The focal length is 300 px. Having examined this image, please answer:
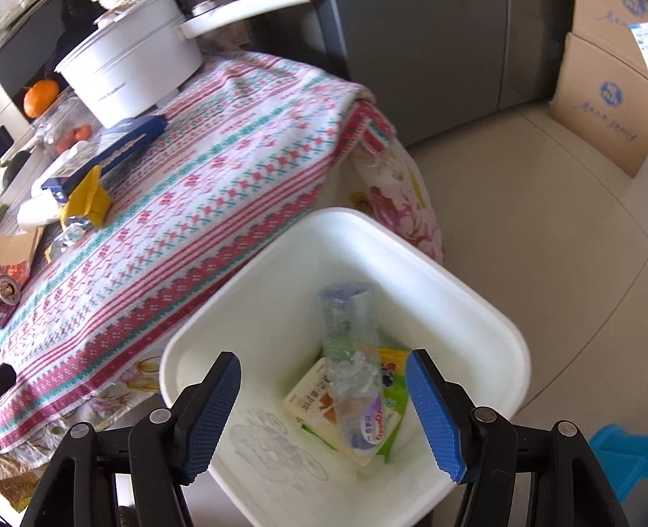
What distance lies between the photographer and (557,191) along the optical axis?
0.52 meters

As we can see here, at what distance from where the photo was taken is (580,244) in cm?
45.8

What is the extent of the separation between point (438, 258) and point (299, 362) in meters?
0.24

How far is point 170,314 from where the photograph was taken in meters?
0.23

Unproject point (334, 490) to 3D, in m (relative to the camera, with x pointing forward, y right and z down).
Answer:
(0.277, 0.011, 0.244)

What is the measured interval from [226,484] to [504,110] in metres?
0.99

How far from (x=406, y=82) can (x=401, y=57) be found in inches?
2.11

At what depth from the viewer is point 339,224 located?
26.0cm

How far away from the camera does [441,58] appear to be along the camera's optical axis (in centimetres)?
43.2

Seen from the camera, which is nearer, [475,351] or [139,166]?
[475,351]

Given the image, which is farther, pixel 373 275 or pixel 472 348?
pixel 373 275

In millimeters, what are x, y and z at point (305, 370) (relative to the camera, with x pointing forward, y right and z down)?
(415, -27, 138)

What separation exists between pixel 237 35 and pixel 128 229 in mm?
629

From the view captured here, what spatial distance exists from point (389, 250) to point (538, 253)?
426 millimetres

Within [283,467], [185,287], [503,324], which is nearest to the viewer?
[503,324]

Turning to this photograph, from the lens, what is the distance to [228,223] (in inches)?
8.55

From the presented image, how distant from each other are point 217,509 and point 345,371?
1.154 ft

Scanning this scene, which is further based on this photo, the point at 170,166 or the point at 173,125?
the point at 173,125

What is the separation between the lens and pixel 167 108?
1.195 feet

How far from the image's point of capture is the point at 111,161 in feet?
0.86

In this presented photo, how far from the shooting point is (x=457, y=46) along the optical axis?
1.370ft

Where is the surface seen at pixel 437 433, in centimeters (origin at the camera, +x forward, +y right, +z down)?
(6.6, 2.9, 4.1)

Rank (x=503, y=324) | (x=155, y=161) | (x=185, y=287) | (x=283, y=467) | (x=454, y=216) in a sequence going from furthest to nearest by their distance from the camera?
(x=454, y=216), (x=155, y=161), (x=283, y=467), (x=185, y=287), (x=503, y=324)
